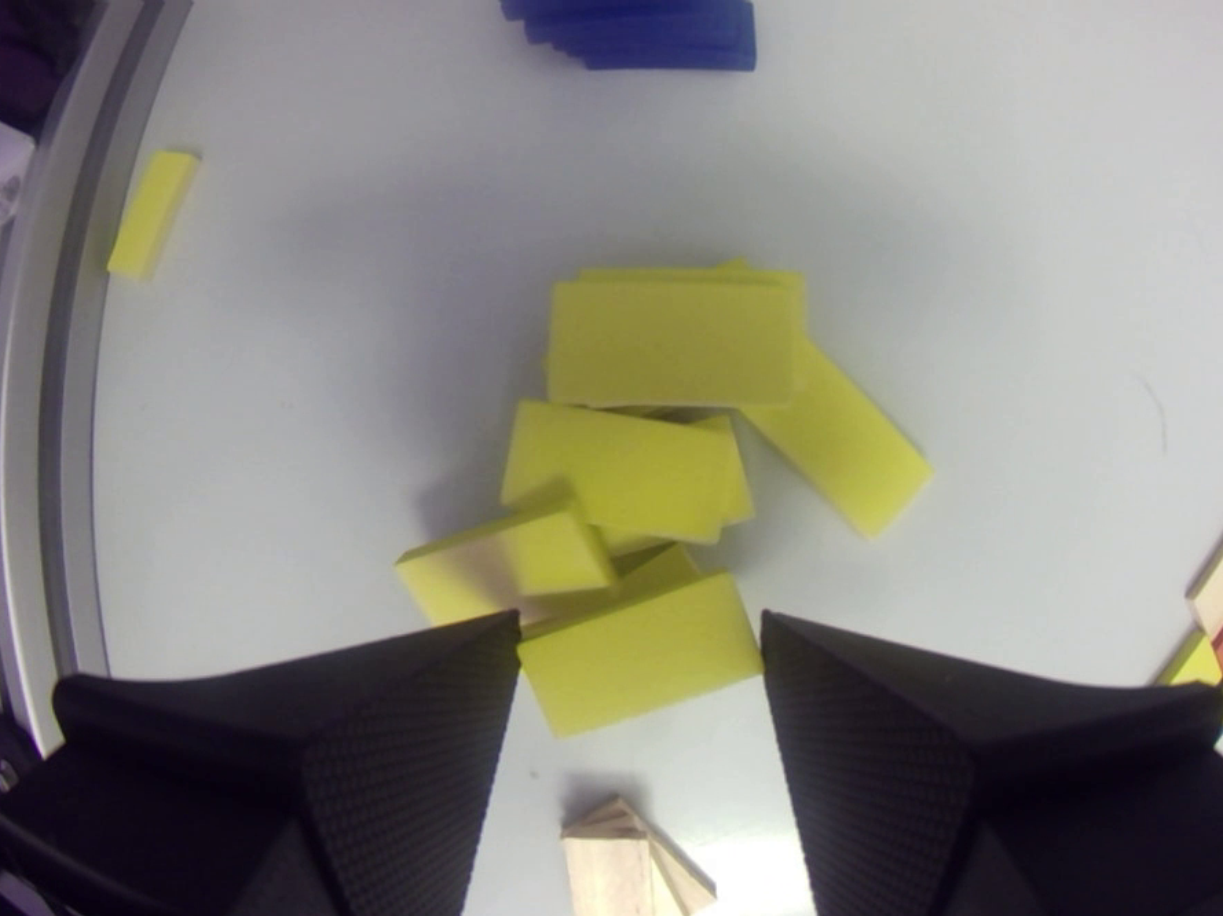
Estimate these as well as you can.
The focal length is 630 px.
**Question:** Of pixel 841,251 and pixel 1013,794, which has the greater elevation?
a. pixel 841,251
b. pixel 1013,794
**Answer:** b.

